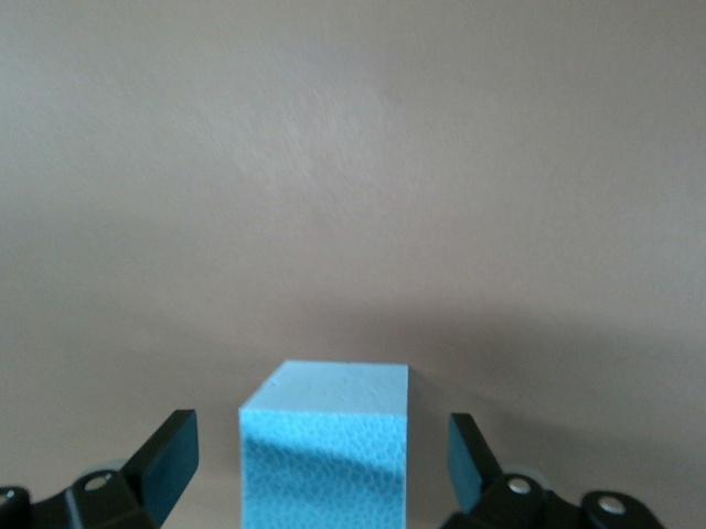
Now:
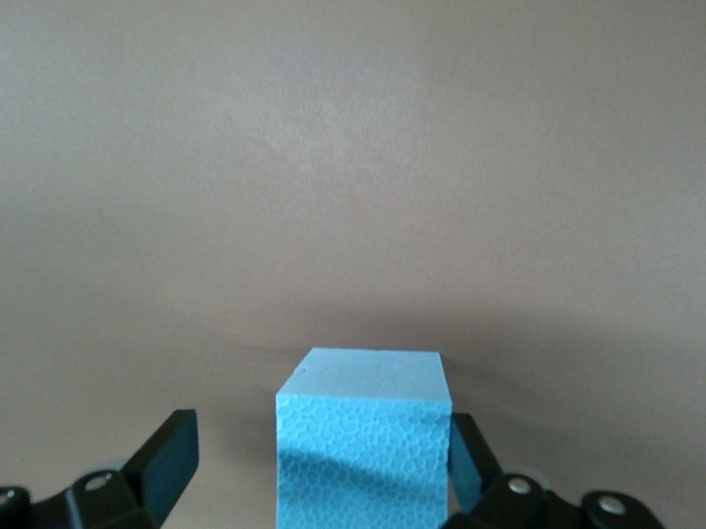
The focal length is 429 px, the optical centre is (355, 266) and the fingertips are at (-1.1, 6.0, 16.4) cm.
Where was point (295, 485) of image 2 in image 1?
[259, 496]
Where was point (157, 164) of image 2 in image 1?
[134, 187]
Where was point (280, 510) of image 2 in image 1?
[246, 520]
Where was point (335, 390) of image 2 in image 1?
[298, 405]
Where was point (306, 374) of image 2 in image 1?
[273, 388]
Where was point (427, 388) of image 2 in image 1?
[387, 403]
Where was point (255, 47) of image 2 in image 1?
[221, 74]
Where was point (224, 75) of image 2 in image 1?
[192, 102]
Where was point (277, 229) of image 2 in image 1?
[248, 248]
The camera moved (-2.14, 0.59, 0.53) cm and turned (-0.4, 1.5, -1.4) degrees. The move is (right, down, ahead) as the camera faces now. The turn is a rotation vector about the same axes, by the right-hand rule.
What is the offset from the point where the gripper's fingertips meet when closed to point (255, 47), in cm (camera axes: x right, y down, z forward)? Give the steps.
In image 1: (221, 74)
Lens distortion: small
Without the rotation = (221, 74) rotated by (0.4, -1.5, 1.4) degrees = (213, 65)
Parallax in x = 213 - 255 = -42 px
Pixels from centre = 213 - 355 = -142 px
Depth = (focal length * move right - pixels from centre * move ahead) / parallax = (429 * (-2.14) - (-142) * 0.53) / (-42) = (-918.06 - (-75.26)) / (-42) = -842.8 / (-42) = 20.1 cm
Right of the camera ~ -4.8 cm
Down from the camera ~ -10.4 cm
From the fingertips = (right, down, depth) - fingertips = (-4.8, -10.4, 20.1) - (-1.1, 6.0, 16.4) = (-3.7, -16.4, 3.7) cm
If I closed now, would that point be between the fingertips? no
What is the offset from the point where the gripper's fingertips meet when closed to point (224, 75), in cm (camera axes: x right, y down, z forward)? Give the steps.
In image 1: (192, 102)
Lens distortion: small
Without the rotation = (192, 102) rotated by (0.4, -1.5, 1.4) degrees = (183, 93)
Parallax in x = 183 - 224 = -41 px
Pixels from centre = 183 - 355 = -172 px
Depth = (focal length * move right - pixels from centre * move ahead) / parallax = (429 * (-2.14) - (-172) * 0.53) / (-41) = (-918.06 - (-91.16)) / (-41) = -826.9 / (-41) = 20.2 cm
Right of the camera ~ -6.3 cm
Down from the camera ~ -9.1 cm
From the fingertips = (right, down, depth) - fingertips = (-6.3, -9.1, 20.2) - (-1.1, 6.0, 16.4) = (-5.2, -15.1, 3.8) cm
If I closed now, would that point be between the fingertips? no
